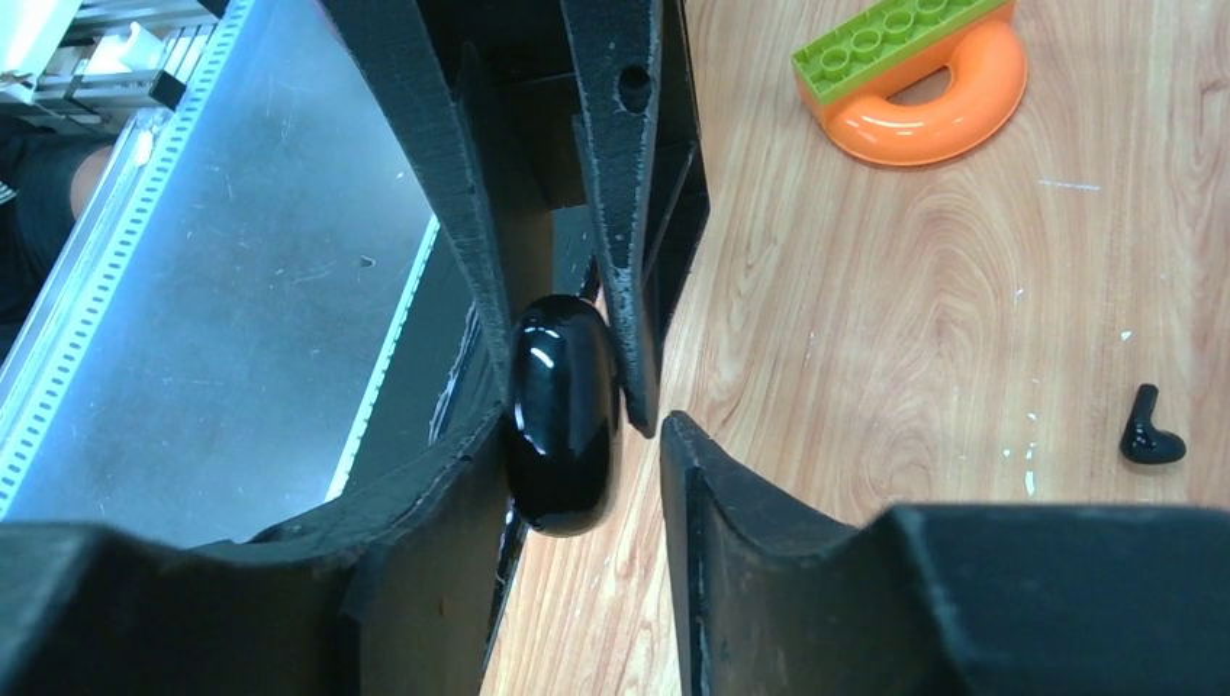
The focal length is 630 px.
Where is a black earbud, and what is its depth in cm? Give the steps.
Pixel: (562, 416)
Endpoints: (562, 296), (562, 535)
Size in the image = 535 - 296 = 239 px
Real size ~ 5.1 cm
Distance from the camera = focal length * real size / size in the image = 630 * 5.1 / 239 = 13.4 cm
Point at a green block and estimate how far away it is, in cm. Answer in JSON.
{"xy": [898, 28], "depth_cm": 29.7}
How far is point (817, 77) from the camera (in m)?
0.30
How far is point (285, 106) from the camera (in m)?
0.53
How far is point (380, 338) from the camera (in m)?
0.40
